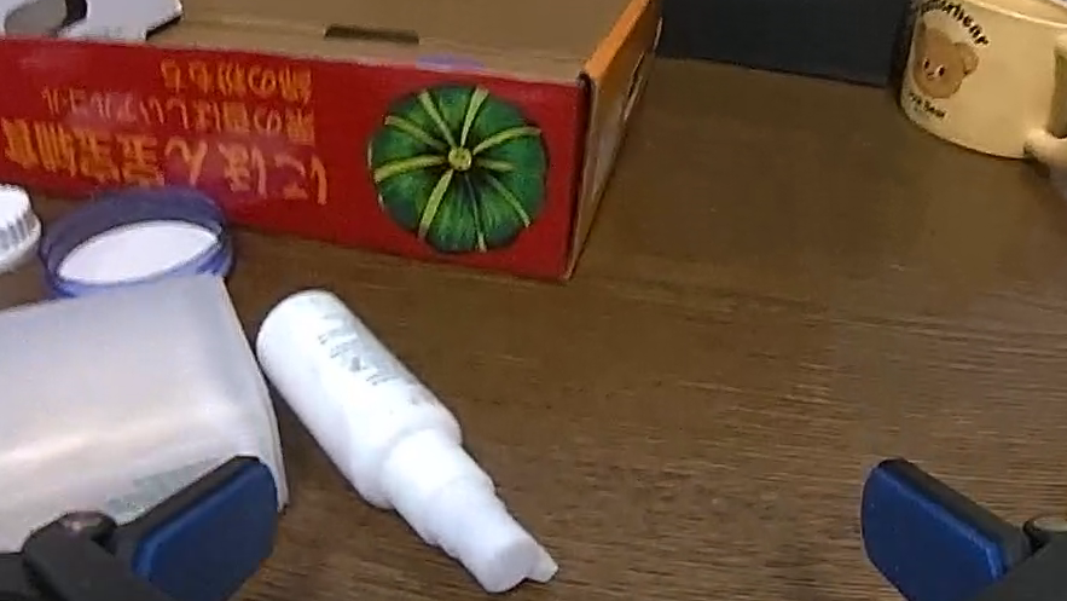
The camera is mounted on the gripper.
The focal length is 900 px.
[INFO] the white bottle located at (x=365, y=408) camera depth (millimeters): 195
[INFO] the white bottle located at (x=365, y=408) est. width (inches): 1.1
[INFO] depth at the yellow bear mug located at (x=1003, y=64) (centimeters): 40.2
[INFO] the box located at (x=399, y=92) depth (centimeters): 26.9
